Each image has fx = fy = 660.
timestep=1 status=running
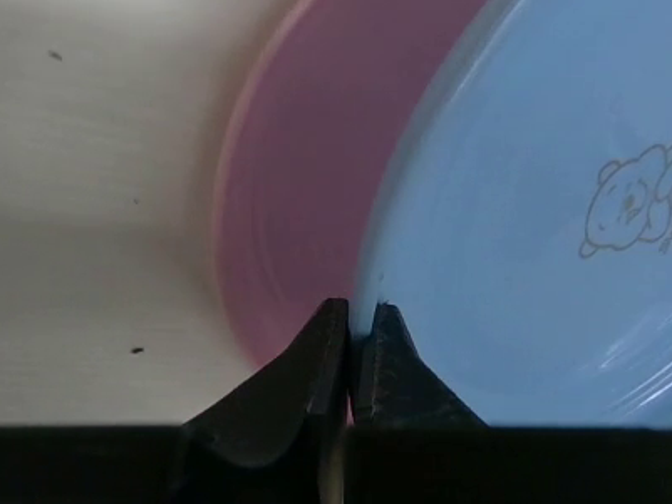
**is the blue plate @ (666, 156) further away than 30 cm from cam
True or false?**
False

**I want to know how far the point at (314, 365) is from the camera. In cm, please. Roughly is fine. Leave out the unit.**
10

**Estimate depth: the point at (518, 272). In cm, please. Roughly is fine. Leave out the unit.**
16

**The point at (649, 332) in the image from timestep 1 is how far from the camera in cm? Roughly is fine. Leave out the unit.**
21

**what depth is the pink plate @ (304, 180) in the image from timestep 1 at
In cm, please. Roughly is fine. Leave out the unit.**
22

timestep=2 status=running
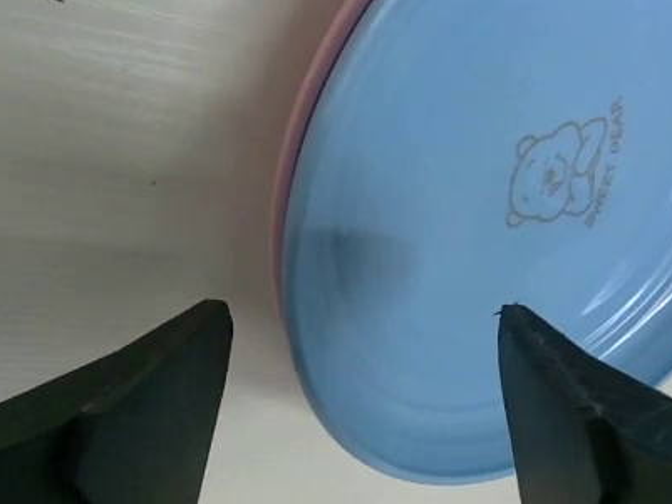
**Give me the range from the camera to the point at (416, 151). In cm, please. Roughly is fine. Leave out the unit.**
18

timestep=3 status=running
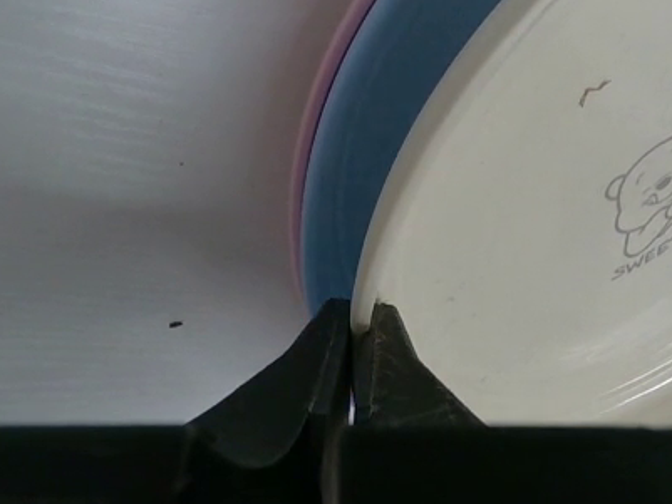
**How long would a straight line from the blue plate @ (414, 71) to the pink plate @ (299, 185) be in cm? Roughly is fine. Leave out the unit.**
5

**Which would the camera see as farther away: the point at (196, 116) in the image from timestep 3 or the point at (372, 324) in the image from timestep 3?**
point at (196, 116) in the image from timestep 3

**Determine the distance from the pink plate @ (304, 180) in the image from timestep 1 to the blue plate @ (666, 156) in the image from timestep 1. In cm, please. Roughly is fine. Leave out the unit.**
11

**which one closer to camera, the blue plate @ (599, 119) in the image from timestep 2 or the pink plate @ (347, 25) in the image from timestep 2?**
pink plate

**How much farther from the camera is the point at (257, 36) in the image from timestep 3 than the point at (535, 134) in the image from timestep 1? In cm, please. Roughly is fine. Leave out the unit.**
3

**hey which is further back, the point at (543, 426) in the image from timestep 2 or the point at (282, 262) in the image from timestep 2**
point at (282, 262) in the image from timestep 2

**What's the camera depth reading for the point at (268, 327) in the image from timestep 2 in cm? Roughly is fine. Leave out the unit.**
20

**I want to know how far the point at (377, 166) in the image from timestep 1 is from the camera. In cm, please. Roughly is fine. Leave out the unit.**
23

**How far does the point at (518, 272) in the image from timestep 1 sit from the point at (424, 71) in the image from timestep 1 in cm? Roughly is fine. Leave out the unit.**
9

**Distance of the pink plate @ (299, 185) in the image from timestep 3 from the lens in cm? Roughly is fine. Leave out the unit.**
19

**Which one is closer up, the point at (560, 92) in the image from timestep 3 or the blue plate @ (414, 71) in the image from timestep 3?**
point at (560, 92) in the image from timestep 3

